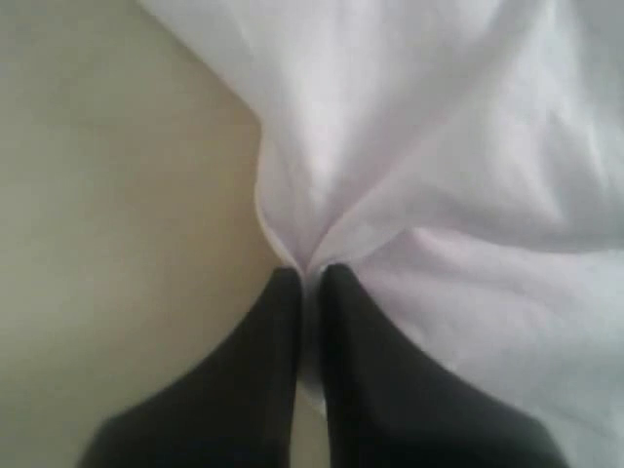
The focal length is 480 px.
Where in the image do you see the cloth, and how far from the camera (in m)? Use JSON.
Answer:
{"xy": [439, 146], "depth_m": 0.139}

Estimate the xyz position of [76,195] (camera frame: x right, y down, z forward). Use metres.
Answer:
(-0.060, -0.004, 0.124)

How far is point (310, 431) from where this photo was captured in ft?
0.484

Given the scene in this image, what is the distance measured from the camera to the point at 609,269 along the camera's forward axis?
0.155 metres

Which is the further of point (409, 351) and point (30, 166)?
point (30, 166)

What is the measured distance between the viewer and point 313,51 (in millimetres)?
129

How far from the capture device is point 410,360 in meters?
0.082

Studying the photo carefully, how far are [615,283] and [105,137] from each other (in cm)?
15.9

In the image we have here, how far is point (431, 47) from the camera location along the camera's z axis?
0.136 m

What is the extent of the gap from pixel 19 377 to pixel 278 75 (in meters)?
0.107

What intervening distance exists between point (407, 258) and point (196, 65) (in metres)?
0.081

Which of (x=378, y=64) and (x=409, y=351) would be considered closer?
(x=409, y=351)

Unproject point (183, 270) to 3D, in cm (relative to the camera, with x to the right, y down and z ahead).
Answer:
(-3.4, 1.6, 13.1)

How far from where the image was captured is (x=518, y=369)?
0.158 metres

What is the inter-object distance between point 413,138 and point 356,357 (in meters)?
0.075

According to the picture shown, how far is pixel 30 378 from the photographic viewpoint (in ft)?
0.433

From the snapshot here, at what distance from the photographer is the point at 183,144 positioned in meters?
0.125
